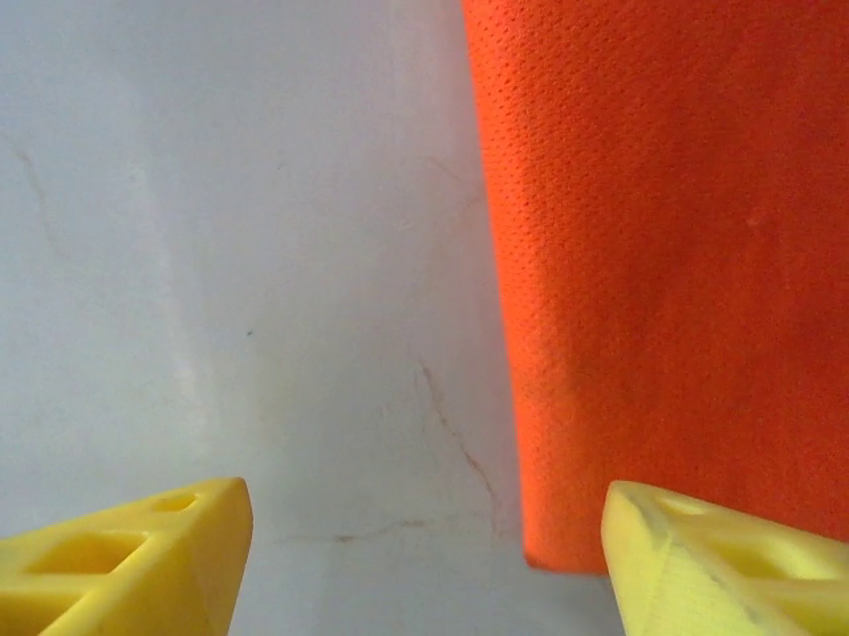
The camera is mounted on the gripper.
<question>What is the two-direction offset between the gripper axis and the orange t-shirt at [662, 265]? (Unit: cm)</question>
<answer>Aligning the claw with the orange t-shirt at [662, 265] in the gripper's own frame takes 4 centimetres right and 4 centimetres up.</answer>
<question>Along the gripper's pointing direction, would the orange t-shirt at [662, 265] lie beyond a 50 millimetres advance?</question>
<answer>nope</answer>
